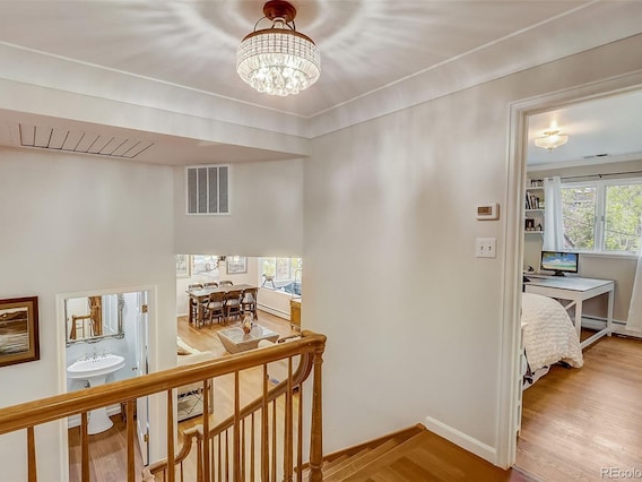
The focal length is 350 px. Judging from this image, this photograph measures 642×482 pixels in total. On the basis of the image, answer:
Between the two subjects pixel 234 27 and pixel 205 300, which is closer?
pixel 234 27

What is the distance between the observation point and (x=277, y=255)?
3499 mm

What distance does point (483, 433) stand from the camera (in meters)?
2.04

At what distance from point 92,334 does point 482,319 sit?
5881 mm

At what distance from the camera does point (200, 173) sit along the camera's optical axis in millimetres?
3732

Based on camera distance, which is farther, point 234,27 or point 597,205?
point 597,205

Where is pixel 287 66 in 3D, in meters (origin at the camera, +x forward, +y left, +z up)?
(1.43, 0.14, 0.72)

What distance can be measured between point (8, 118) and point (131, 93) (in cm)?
72

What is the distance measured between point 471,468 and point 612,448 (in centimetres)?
112

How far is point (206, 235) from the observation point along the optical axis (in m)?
3.74

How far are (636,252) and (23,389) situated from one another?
7.14 m

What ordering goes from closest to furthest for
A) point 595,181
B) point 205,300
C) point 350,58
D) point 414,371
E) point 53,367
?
point 350,58, point 414,371, point 53,367, point 595,181, point 205,300

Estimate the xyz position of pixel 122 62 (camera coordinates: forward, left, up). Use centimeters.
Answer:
(202, 117, 105)

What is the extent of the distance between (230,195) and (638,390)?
4.23 m

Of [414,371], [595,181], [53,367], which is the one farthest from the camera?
[595,181]

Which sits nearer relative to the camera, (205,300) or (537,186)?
(537,186)

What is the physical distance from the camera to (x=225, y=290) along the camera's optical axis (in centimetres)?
846

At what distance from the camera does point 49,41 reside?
5.81 ft

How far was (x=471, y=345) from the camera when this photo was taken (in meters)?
2.09

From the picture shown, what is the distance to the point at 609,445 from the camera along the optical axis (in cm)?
235

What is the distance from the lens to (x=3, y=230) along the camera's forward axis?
2837 mm

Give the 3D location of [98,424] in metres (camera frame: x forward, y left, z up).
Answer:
(4.49, 2.92, -2.41)

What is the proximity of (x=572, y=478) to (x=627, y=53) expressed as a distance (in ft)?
7.24
